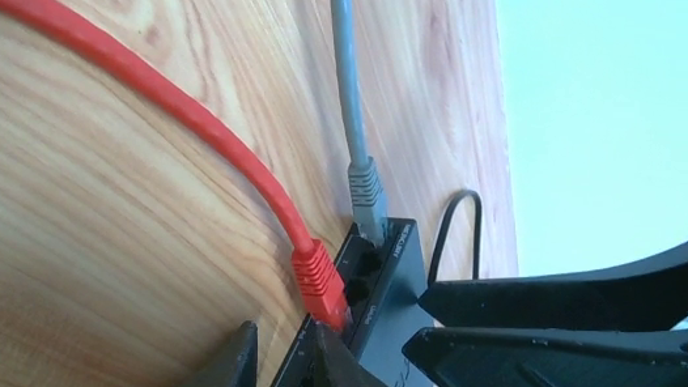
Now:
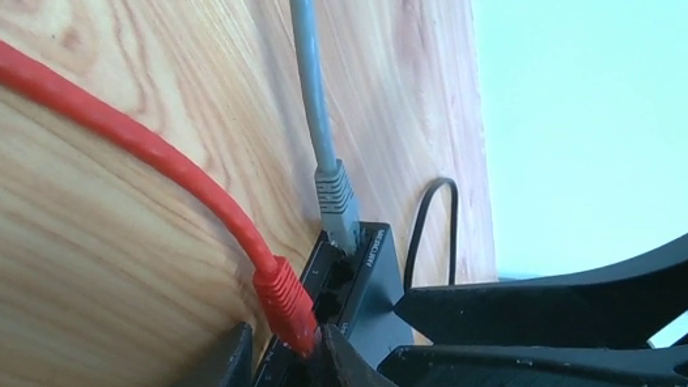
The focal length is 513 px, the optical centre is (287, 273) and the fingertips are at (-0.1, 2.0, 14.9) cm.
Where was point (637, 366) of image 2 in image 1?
[647, 345]
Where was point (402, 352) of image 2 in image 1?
[425, 333]
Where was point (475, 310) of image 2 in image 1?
[495, 303]
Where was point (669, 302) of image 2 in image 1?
[684, 299]
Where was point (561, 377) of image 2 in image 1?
[575, 356]
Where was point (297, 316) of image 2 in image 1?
[329, 295]
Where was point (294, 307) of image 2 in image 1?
[327, 287]
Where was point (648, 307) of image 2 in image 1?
[662, 302]
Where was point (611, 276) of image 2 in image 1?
[627, 273]
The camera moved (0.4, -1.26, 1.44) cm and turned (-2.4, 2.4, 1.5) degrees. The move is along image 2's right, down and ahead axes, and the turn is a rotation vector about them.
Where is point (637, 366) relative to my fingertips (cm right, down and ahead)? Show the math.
Match in image 1: (647, 345)
Lens distortion: small
Corrected for the turn = (647, 345) rotated by (2.4, -2.4, -1.5) degrees = (616, 313)
Disparity in y = 313 − 366 = -53 px
Pixels from centre = 313 − 273 = 40 px
Depth = (focal length × move down − pixels from centre × move ahead) ÷ disparity = (513 × (-1.26) − 40 × 1.44) ÷ (-53) = (-646.38 − 57.6) ÷ (-53) = -703.98 ÷ (-53) = 13.3 cm
Right of the camera ≈ 9.2 cm
Down from the camera ≈ 2.5 cm
Offset = (right, down, depth) − fingertips = (9.2, 2.5, 13.3) − (-0.1, 2.0, 14.9) = (9.3, 0.5, -1.6) cm
Would closing now pinch that exact spot? no
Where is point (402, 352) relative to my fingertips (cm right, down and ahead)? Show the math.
Match in image 1: (425, 333)
Lens distortion: small
Corrected for the turn = (425, 333) rotated by (2.4, -2.4, -1.5) degrees = (403, 308)
Disparity in y = 308 − 352 = -44 px
Pixels from centre = 308 − 273 = 35 px
Depth = (focal length × move down − pixels from centre × move ahead) ÷ disparity = (513 × (-1.26) − 35 × 1.44) ÷ (-44) = (-646.38 − 50.4) ÷ (-44) = -696.78 ÷ (-44) = 15.8 cm
Right of the camera = (x − centre x) × depth ÷ focal length = (402 − 287) × 15.8 ÷ 513 = 3.5 cm
Down from the camera = (y − centre y) × depth ÷ focal length = (352 − 273) × 15.8 ÷ 513 = 2.4 cm
Offset = (right, down, depth) − fingertips = (3.5, 2.4, 15.8) − (-0.1, 2.0, 14.9) = (3.6, 0.4, 0.9) cm
Would closing now pinch that exact spot? maybe
